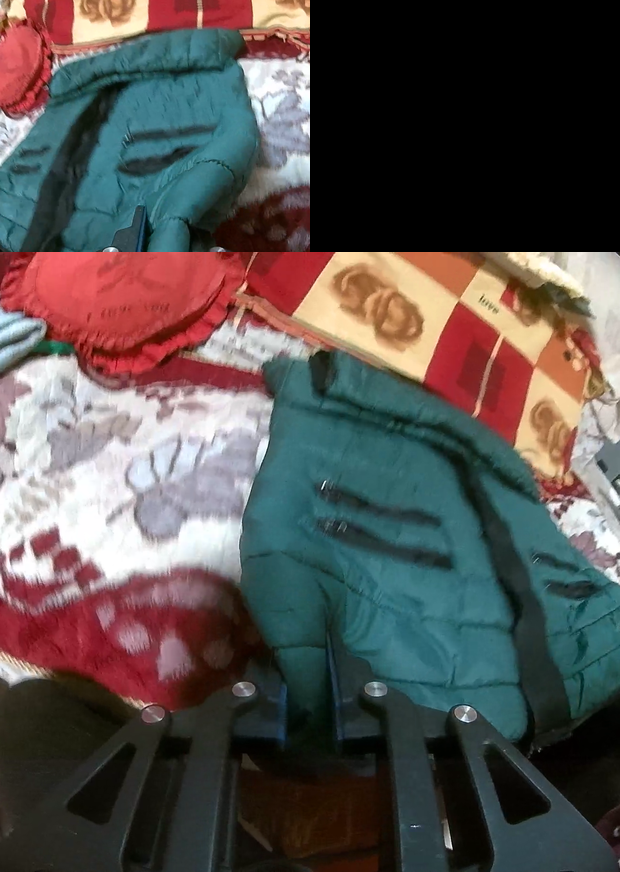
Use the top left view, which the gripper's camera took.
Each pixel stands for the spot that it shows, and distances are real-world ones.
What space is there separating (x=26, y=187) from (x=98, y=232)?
15.8cm

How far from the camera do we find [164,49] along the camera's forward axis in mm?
370

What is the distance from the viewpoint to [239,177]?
0.128 m

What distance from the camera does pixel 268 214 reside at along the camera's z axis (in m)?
0.164

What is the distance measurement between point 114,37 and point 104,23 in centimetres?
6.4

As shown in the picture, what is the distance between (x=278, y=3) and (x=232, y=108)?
0.398 m

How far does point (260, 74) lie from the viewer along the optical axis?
1.070 ft

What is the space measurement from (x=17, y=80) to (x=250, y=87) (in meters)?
0.737

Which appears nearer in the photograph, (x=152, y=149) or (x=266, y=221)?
(x=266, y=221)

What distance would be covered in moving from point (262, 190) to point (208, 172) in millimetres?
105

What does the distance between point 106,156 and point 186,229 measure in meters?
0.177

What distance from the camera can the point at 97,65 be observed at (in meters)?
0.388

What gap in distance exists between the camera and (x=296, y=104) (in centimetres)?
24.4

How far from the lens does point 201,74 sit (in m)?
0.310

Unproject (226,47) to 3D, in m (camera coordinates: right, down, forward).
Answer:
(0.124, -0.144, 0.337)

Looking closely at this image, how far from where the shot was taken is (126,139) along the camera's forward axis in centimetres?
25.8

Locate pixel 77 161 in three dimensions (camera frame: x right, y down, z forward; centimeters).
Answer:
(-10.4, 4.5, 26.1)

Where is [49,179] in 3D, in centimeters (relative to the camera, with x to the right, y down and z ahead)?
(-14.4, 6.8, 24.7)

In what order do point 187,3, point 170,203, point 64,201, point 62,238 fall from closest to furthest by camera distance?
point 170,203
point 62,238
point 64,201
point 187,3

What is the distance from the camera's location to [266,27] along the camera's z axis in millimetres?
416

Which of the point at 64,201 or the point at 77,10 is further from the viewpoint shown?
the point at 77,10

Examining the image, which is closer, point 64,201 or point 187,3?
point 64,201

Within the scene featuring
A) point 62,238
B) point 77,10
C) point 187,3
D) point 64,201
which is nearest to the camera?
point 62,238
